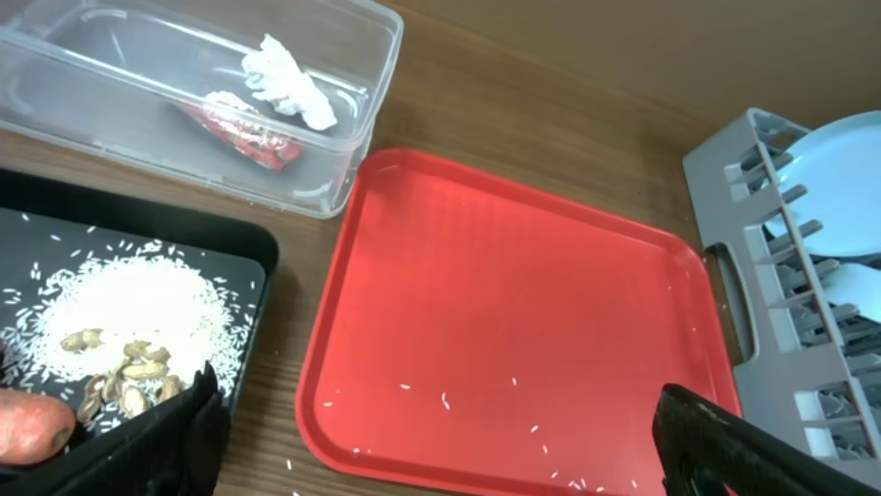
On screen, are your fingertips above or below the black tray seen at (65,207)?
below

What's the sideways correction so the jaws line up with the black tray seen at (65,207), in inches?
10.7 left

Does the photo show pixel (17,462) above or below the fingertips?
below

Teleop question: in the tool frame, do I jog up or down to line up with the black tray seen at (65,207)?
down

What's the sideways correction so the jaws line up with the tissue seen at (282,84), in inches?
5.9 left

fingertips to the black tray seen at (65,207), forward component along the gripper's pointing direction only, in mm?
229

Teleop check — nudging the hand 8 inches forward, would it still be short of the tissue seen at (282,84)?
yep

